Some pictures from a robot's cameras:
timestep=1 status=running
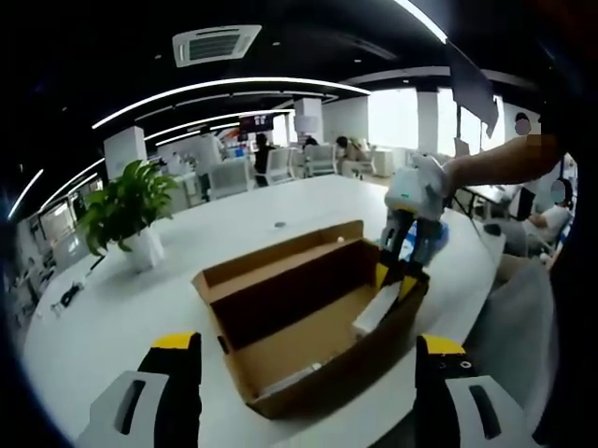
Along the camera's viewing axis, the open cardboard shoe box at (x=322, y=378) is 18 centimeters out.
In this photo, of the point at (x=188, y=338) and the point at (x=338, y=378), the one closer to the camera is the point at (x=188, y=338).
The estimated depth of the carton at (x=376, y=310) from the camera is 26 centimeters.
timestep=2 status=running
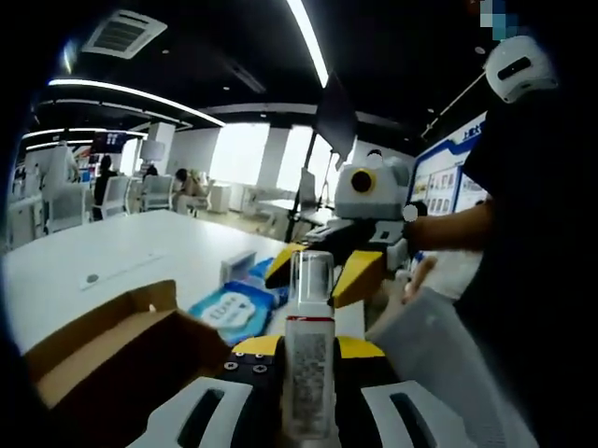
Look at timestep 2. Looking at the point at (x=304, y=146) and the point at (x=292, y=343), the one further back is the point at (x=304, y=146).
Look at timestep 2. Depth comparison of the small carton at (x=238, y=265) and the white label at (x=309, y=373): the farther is the small carton.
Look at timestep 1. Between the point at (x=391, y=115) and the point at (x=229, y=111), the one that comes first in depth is the point at (x=391, y=115).
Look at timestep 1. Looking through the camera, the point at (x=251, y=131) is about 283 centimeters away.
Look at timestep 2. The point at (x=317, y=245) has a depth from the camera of 18 centimeters.
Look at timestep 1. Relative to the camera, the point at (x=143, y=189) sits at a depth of 42 centimeters.
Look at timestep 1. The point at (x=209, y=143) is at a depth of 219 centimeters.
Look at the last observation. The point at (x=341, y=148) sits 108 centimeters from the camera.
